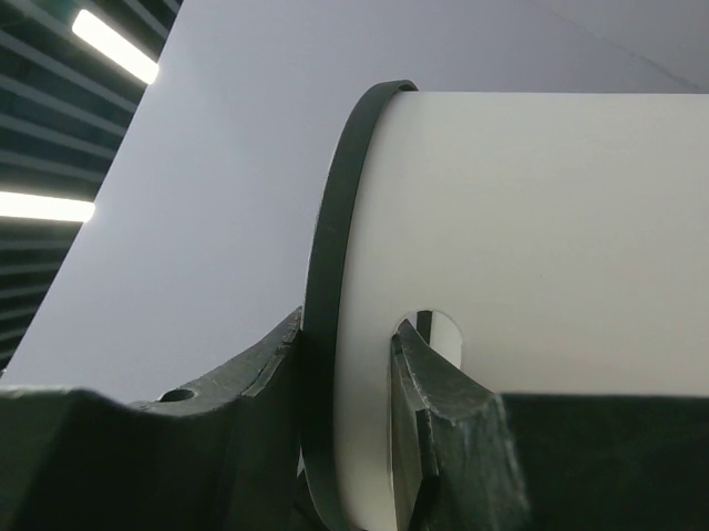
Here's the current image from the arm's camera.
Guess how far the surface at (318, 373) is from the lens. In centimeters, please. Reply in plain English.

The distance between the lens and the surface at (318, 373) is 11.2 cm.

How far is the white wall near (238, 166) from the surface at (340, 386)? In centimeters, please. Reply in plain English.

The segment joining the white wall near (238, 166) and the surface at (340, 386) has a length of 61.9 cm.

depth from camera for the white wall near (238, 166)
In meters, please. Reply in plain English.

Seen from the camera, the white wall near (238, 166) lies at a depth of 0.674 m.

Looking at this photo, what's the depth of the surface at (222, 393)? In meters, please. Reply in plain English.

The camera sees the surface at (222, 393) at a depth of 0.075 m.

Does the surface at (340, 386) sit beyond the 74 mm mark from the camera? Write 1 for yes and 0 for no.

1

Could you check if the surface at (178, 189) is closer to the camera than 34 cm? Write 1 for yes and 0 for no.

0

